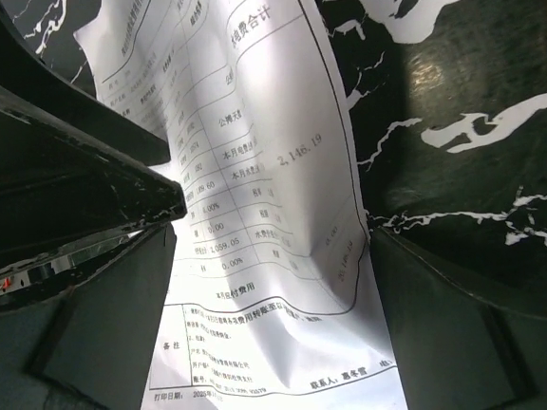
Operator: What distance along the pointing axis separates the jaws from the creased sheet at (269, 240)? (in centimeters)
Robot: 0.6 cm
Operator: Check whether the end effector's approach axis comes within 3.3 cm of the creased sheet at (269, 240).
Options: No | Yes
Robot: Yes
